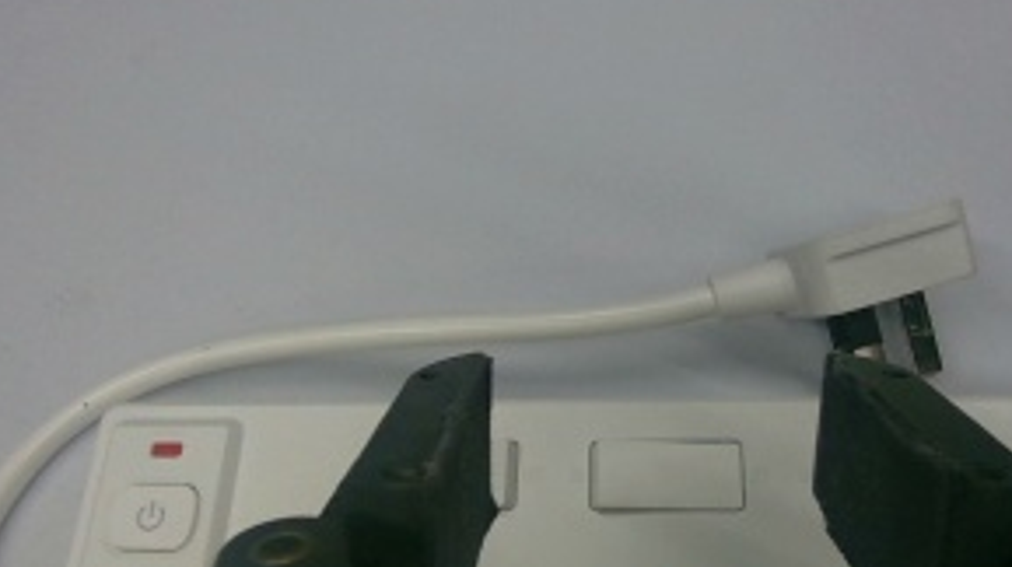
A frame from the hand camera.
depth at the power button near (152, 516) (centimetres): 15
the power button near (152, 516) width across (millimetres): 12
